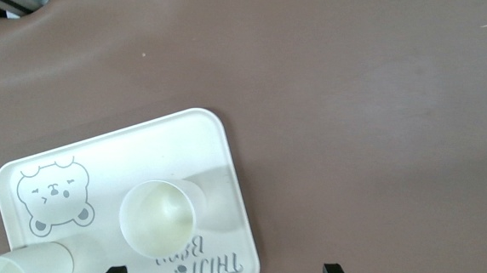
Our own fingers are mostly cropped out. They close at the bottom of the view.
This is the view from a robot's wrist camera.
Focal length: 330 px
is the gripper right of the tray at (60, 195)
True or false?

True.

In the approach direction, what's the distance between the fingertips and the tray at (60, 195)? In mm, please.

255

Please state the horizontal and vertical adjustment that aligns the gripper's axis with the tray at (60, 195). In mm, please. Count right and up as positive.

(-225, -27)

